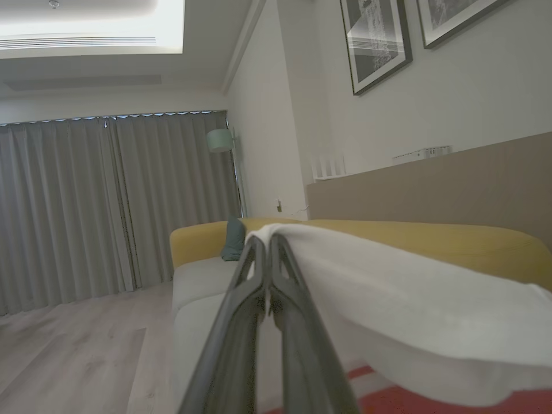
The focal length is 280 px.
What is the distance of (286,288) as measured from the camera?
3.03 inches

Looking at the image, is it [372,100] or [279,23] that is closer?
[372,100]

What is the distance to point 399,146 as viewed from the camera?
144.9cm

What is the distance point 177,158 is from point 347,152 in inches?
95.57

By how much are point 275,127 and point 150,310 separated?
1.936 m

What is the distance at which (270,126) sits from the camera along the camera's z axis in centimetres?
235.4

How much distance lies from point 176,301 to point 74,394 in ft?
2.161

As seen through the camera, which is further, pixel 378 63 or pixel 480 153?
pixel 378 63

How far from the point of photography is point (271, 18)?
2.030 m

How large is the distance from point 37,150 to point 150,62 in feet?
5.406

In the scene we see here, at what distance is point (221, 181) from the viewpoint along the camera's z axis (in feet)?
12.202

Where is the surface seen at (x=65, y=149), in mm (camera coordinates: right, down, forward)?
(-2428, -665, 3127)

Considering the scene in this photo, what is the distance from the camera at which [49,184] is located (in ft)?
9.994

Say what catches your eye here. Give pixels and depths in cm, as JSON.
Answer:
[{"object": "yellow backrest", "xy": [444, 245], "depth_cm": 66.4}]

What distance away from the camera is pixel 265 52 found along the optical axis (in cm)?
222.5

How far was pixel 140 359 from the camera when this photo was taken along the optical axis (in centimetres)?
158.6

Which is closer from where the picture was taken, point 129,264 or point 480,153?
point 480,153

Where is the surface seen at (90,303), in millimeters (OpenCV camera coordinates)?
(-2017, 1054, 2892)
